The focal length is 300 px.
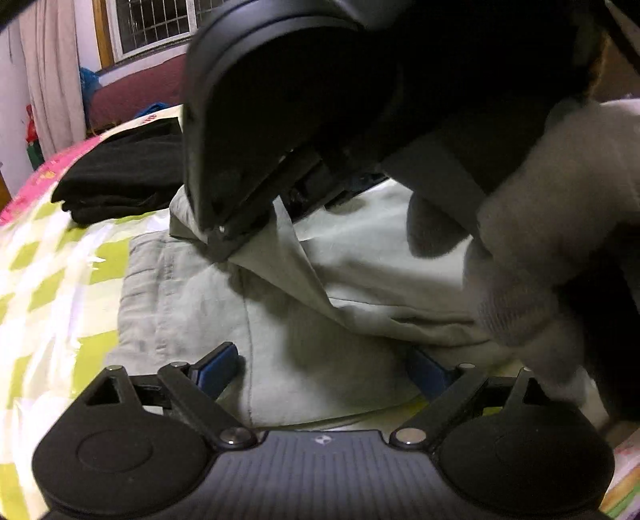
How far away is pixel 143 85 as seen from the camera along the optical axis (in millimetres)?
1482

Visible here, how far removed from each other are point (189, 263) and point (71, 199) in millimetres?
286

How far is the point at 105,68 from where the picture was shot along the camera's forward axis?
1.369 metres

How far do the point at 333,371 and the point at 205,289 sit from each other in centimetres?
9.7

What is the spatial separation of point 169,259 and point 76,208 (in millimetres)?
266

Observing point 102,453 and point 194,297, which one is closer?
point 102,453

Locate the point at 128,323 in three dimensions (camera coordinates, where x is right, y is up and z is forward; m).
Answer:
(-0.129, -0.030, 0.170)

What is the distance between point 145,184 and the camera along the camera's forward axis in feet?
1.040

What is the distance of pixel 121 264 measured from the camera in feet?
0.779

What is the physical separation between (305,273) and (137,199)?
31.0 cm

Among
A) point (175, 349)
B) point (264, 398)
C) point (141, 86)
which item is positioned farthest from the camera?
point (141, 86)

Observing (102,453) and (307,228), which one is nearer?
(102,453)

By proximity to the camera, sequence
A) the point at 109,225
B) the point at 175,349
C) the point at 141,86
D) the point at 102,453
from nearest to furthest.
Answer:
1. the point at 102,453
2. the point at 175,349
3. the point at 109,225
4. the point at 141,86

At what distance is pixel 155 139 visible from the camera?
1.314 feet

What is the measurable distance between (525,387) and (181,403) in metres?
0.102

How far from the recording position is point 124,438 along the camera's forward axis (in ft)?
0.165

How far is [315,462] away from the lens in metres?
0.052

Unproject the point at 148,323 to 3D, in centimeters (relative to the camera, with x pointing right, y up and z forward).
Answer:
(-11.2, -2.9, 17.1)

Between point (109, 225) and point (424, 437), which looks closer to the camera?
point (424, 437)

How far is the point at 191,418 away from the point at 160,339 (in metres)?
0.118

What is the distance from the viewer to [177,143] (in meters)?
0.410

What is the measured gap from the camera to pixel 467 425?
59mm

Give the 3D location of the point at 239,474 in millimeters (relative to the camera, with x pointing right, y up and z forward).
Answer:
(-16, -38, 48)
